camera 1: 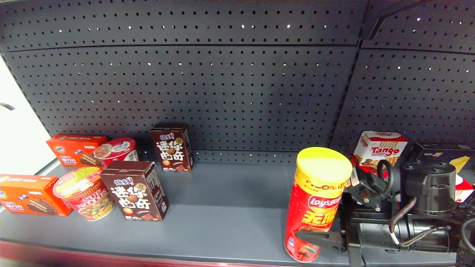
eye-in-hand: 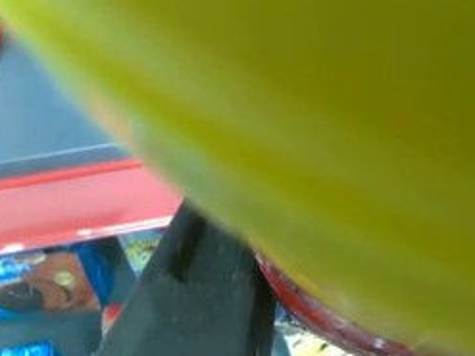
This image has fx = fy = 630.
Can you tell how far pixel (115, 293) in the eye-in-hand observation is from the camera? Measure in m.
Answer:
0.726
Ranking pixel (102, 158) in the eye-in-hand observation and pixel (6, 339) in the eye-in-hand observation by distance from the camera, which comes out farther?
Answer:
pixel (6, 339) in the eye-in-hand observation
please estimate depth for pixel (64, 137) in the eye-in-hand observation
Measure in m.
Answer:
0.353
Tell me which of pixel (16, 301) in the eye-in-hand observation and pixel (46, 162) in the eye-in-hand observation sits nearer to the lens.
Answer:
pixel (46, 162) in the eye-in-hand observation
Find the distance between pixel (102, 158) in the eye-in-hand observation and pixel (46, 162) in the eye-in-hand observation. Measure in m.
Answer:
0.028
